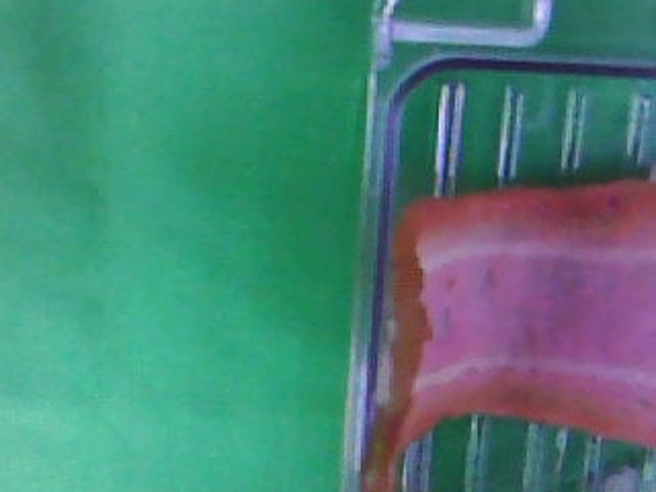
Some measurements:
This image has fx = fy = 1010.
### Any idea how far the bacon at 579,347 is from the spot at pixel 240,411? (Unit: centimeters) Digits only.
6.4

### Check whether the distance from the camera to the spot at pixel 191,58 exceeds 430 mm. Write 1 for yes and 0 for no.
0

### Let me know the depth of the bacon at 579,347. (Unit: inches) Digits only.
7.3

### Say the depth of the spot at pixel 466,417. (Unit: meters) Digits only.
0.193

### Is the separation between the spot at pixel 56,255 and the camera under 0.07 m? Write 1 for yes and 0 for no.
0

